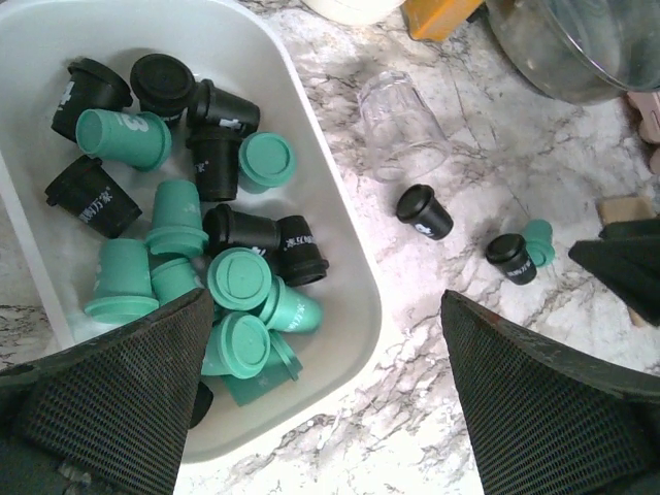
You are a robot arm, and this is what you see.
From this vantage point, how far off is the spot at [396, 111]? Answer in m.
0.304
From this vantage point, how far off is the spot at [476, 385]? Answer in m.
0.114
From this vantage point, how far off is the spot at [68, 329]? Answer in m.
0.170
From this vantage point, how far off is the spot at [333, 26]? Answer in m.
0.355
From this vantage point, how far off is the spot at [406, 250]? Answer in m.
0.338
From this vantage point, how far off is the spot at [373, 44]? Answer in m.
0.371
